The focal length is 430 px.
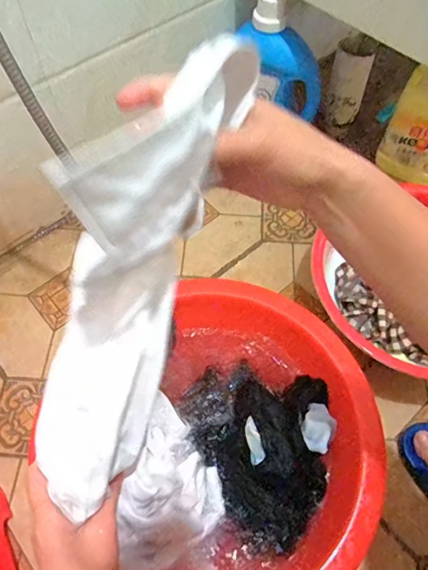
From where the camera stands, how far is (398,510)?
615mm

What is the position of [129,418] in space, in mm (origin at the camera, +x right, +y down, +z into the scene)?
(-64, 102, 328)

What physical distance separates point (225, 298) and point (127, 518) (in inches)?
13.93

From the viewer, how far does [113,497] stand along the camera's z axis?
1.114 feet

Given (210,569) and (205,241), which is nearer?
(210,569)

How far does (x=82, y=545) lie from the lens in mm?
323

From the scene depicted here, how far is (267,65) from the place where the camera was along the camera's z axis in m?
0.797

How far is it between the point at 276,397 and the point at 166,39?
24.43 inches

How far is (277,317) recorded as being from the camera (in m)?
0.630

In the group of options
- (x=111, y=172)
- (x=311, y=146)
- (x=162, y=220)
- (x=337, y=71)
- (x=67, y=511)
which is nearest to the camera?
(x=111, y=172)

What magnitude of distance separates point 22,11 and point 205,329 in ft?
1.672

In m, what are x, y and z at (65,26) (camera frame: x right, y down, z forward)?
(-0.219, -0.383, 0.638)

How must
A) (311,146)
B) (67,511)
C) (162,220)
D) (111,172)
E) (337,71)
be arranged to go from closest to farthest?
(111,172) < (162,220) < (311,146) < (67,511) < (337,71)

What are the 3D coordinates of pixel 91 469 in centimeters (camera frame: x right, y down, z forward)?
(-8.9, 13.4, 31.3)

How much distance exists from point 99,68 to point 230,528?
70.9cm

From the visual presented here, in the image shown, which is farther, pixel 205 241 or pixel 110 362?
pixel 205 241

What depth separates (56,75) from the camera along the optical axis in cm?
65.8

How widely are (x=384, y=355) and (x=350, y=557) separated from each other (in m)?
0.262

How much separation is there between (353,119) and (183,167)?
838 millimetres

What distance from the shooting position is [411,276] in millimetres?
298

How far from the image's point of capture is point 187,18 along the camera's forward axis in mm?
734

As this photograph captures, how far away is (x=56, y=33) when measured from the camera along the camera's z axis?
0.629 meters

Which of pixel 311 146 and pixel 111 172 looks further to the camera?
pixel 311 146
